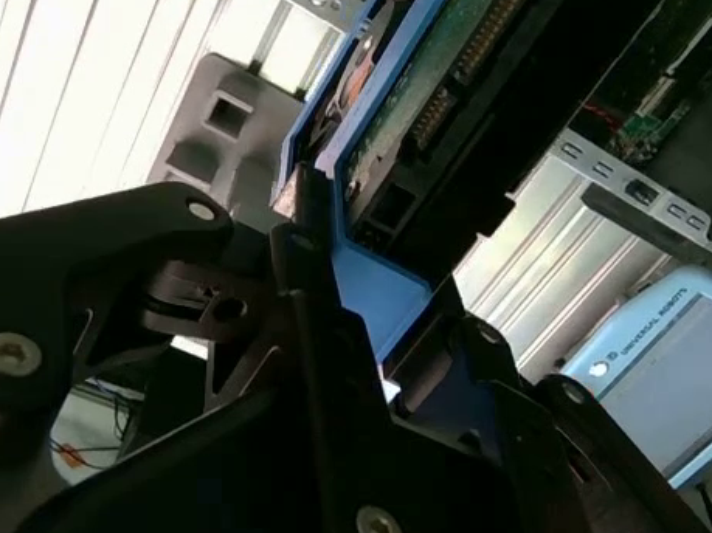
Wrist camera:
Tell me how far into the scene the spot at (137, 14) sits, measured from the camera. Approx. 0.436m
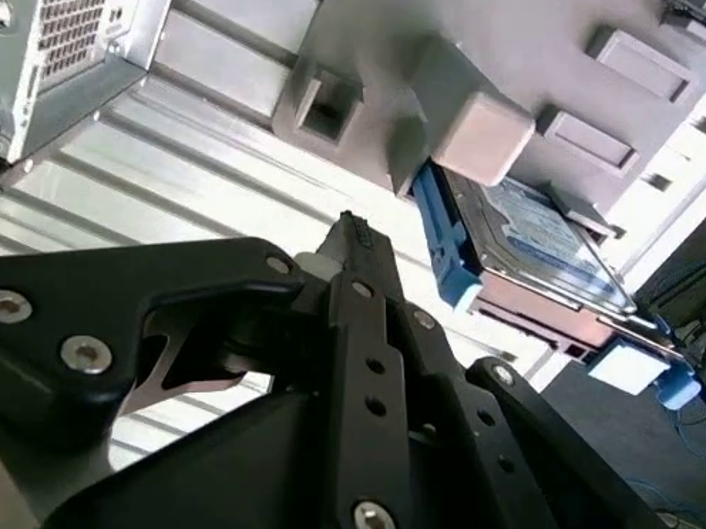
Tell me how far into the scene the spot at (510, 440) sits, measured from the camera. Approx. 0.091m
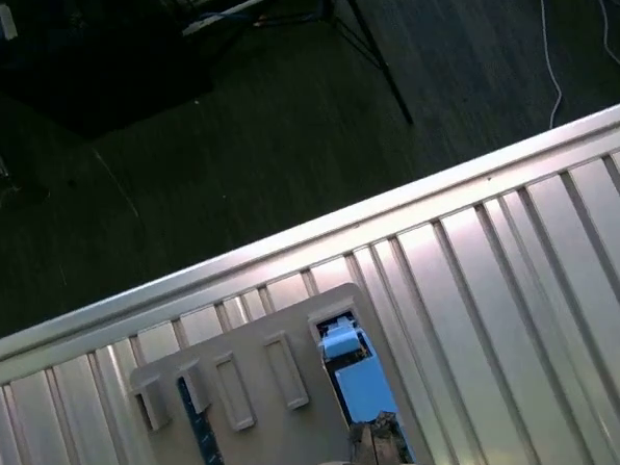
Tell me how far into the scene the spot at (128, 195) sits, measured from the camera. Approx. 1.015m
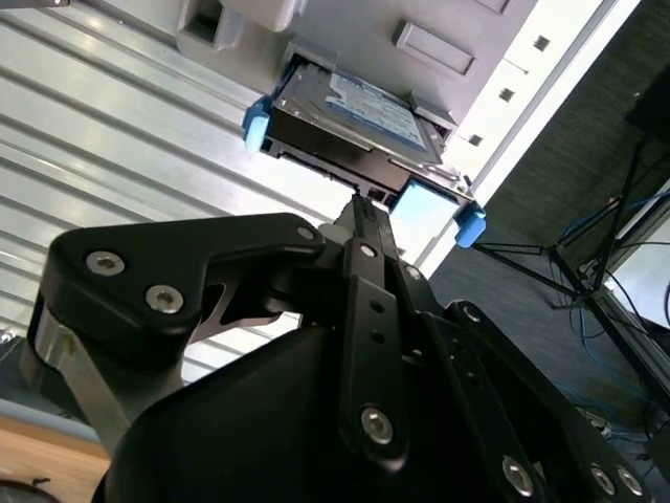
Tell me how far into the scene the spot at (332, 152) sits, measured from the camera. Approx. 0.180m
